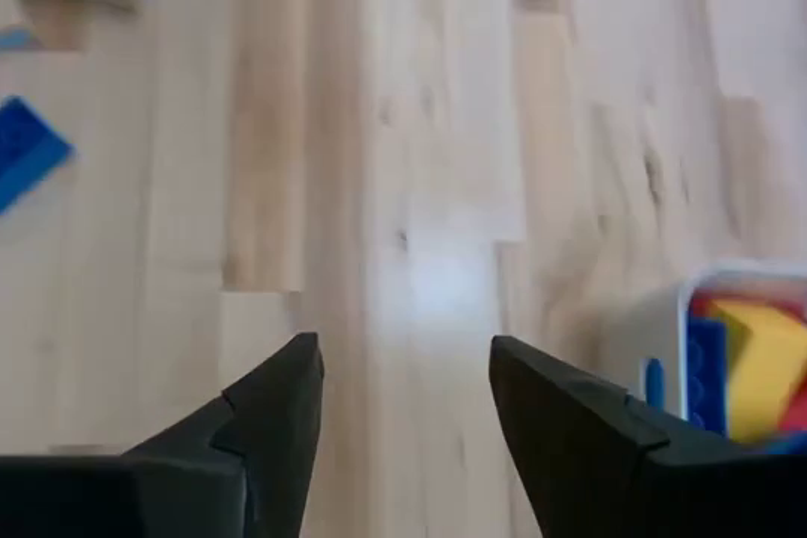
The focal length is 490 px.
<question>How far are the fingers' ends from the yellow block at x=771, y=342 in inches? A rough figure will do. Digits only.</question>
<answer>7</answer>
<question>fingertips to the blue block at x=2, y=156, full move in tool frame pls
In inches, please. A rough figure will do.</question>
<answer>left by 8, up by 1, forward by 6</answer>
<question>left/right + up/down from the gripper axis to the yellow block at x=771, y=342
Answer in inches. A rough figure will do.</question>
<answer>right by 6, down by 2</answer>
